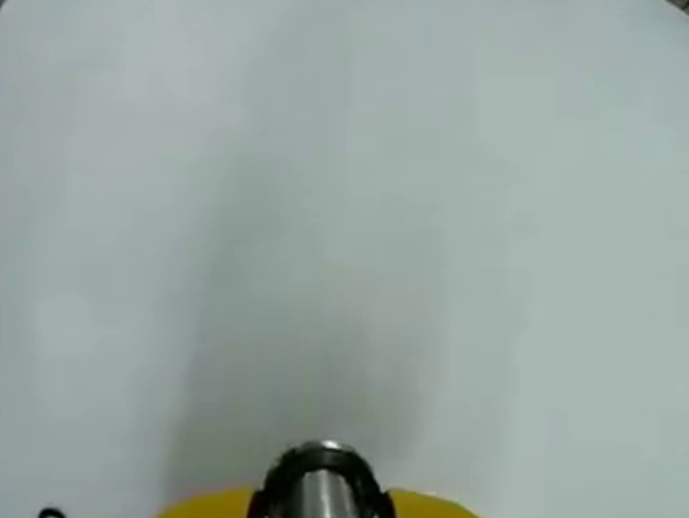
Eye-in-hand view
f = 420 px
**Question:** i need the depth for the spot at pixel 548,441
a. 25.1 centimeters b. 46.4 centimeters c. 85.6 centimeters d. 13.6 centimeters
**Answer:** d.

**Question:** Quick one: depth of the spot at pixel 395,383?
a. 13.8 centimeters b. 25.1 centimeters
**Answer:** a.

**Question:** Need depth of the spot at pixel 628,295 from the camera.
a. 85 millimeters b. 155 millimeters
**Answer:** b.

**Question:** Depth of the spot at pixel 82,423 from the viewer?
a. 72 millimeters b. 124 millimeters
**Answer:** b.

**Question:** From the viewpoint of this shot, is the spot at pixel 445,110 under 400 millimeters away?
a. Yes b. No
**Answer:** a.

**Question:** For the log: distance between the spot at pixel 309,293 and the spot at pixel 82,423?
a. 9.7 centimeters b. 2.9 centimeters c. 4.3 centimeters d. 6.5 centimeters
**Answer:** a.

